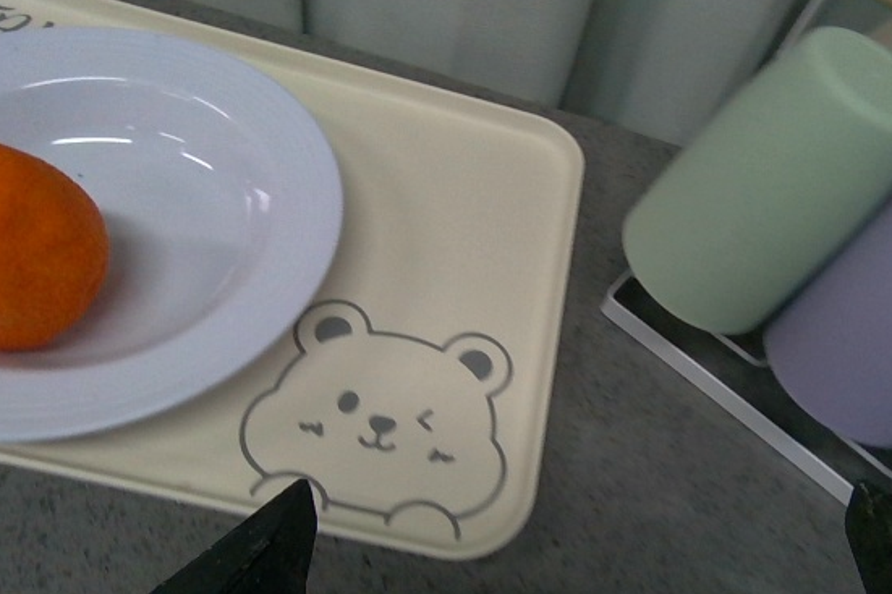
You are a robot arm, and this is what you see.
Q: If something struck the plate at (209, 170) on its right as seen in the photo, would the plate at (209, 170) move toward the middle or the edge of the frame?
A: the edge
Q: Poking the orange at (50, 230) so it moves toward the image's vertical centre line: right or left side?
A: left
